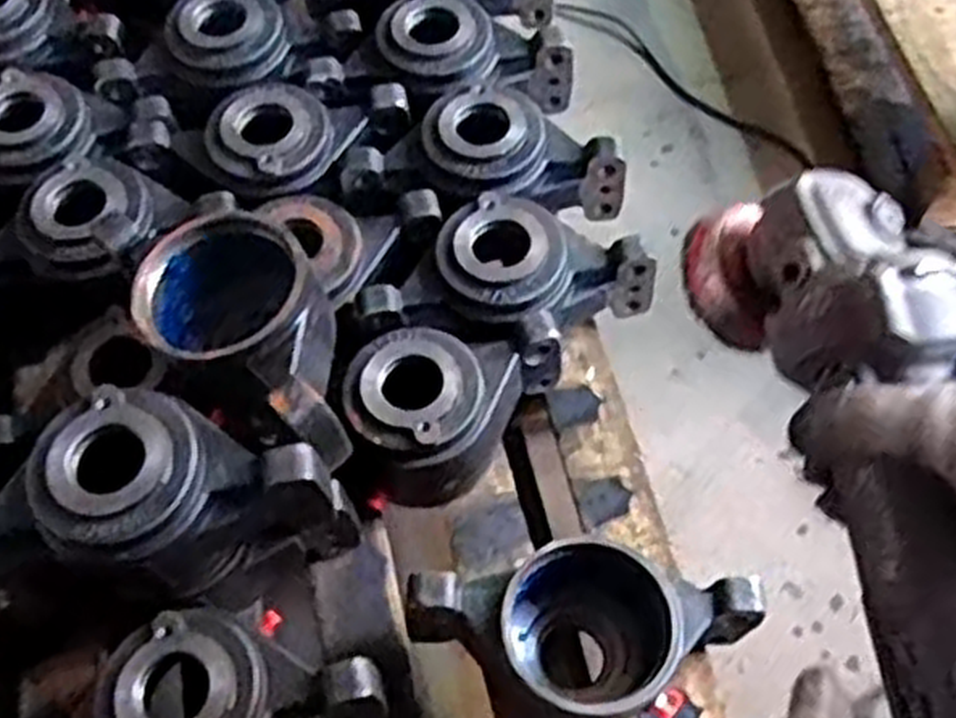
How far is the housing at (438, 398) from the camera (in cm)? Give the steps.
Edges: (340, 382), (556, 382)
Real size ≈ 16.1 cm
Size in the image = 556 - 340 = 216 px
Focal length ≈ 1020 px
Distance = focal length · real size / size in the image = 1020 · 16.1 / 216 = 76.0 cm
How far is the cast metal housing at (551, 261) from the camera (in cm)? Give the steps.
Edges: (433, 258), (655, 260)
Real size ≈ 17.5 cm
Size in the image = √((655 - 433)² + (260 - 258)²) = 222 px
Distance = focal length · real size / size in the image = 1020 · 17.5 / 222 = 80.4 cm
